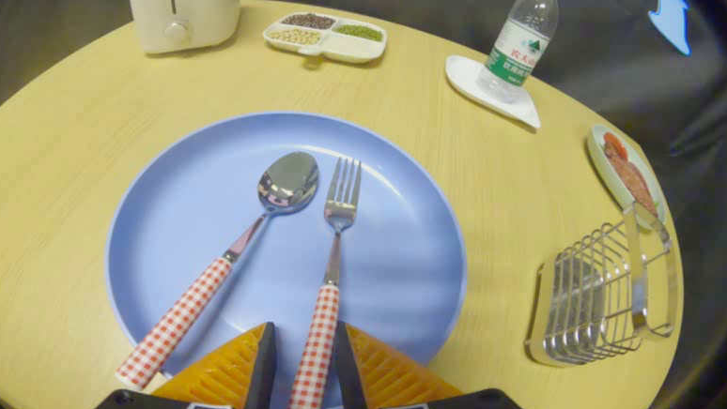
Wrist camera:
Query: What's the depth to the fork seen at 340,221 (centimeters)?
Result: 20.1 cm.
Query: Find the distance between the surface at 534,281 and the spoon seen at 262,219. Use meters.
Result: 0.220 m.
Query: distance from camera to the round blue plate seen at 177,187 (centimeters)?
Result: 18.2 cm.
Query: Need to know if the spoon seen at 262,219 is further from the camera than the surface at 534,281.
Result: No.
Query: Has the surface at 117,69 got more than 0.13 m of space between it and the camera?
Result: Yes.
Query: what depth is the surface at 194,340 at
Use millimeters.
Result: 134 mm.
